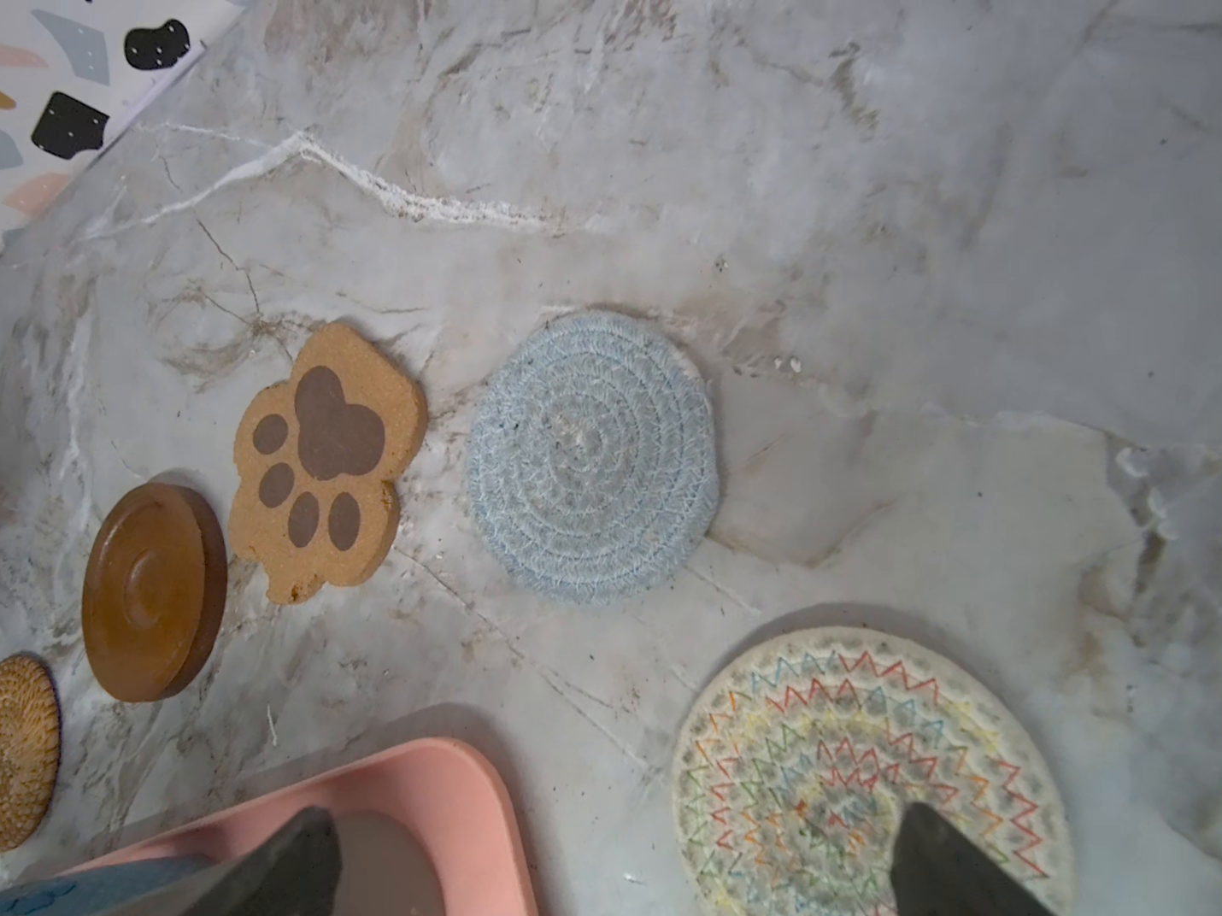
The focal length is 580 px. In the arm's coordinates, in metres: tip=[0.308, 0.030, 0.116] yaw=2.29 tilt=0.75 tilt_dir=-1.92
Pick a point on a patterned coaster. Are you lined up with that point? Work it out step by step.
Patterned coaster: at (829, 754)
Where the gripper would land, going straight down: (745, 734)
Error right in the picture ≈ 0.025 m
Error up in the picture ≈ -0.003 m
Picture right, in the arm's axes = (cos(yaw), sin(yaw)) = (cos(2.29), sin(2.29)) = (-0.659, 0.752)
Picture up, in the arm's axes = (-sin(yaw), cos(yaw)) = (-0.752, -0.659)
Move = error right × picture right + error up × picture up = 0.025 × (-0.659, 0.752) + (-0.003) × (-0.752, -0.659) = (-0.014, 0.021) m
New position = tip + move = (0.308, 0.030) + (-0.014, 0.021) = (0.294, 0.051) m
Length of the move = √((-0.014)² + 0.021²) = 0.025 m
Lined up (within 0.02 m)? 0.025 ≥ 0.02, so no
